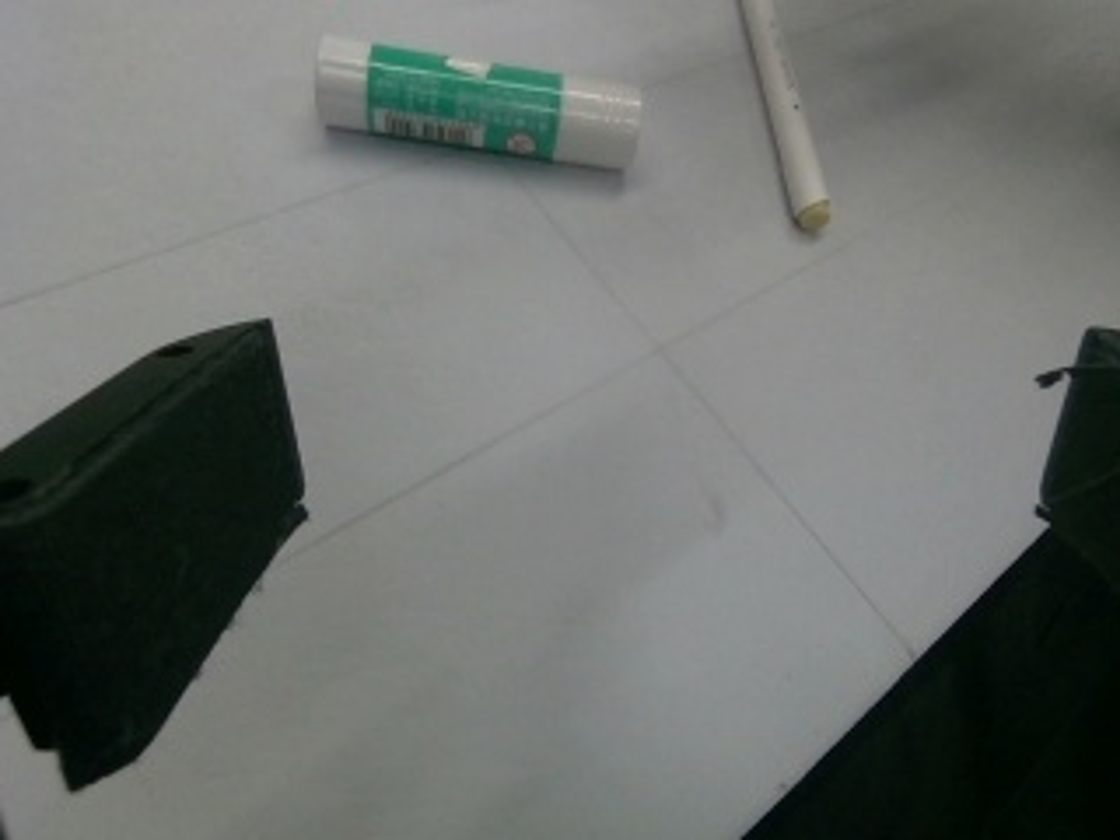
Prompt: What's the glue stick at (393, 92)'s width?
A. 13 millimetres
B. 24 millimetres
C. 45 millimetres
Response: B. 24 millimetres

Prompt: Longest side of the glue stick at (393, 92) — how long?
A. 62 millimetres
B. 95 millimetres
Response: B. 95 millimetres

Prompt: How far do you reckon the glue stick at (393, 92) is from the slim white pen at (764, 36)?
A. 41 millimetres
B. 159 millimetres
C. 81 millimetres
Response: B. 159 millimetres

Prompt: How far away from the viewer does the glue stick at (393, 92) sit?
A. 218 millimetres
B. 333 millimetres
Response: A. 218 millimetres

